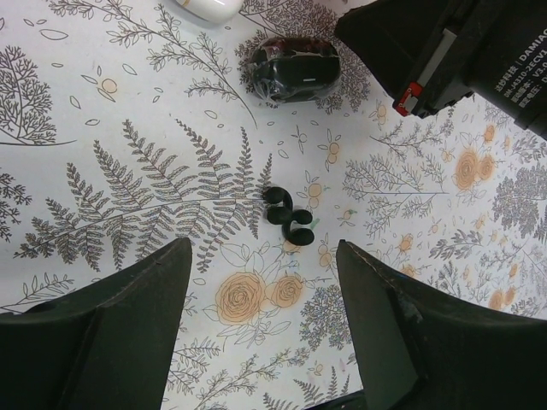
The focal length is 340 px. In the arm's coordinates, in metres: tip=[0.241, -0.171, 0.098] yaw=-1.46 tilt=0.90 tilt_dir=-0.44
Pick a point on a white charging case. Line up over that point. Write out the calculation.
White charging case: pixel (215, 14)
Spot straight below the gripper: (196, 220)
Offset right in the image ≈ 0.005 m
Offset up in the image ≈ 0.118 m
Image right, in the arm's axes = (cos(yaw), sin(yaw)) = (cos(-1.46), sin(-1.46)) = (0.111, -0.994)
Image up, in the arm's axes = (-sin(yaw), cos(yaw)) = (0.994, 0.111)
Move = offset right × image right + offset up × image up = 0.005 × (0.111, -0.994) + 0.118 × (0.994, 0.111) = (0.118, 0.008) m
New position = tip + move = (0.241, -0.171) + (0.118, 0.008) = (0.359, -0.163) m
Length of the move = √(0.118² + 0.008²) = 0.118 m
Lined up before moving (within 0.02 m)? 0.118 ≥ 0.02, so no
